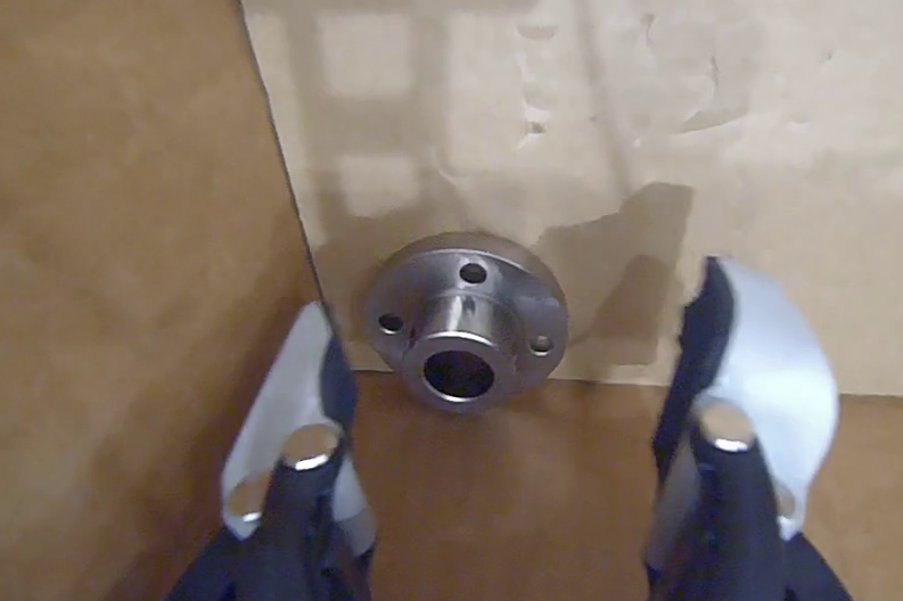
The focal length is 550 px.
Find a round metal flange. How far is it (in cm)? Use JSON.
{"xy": [466, 335], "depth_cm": 14.4}
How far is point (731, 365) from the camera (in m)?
0.10
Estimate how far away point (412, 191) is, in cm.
13.9
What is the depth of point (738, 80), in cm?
11.7
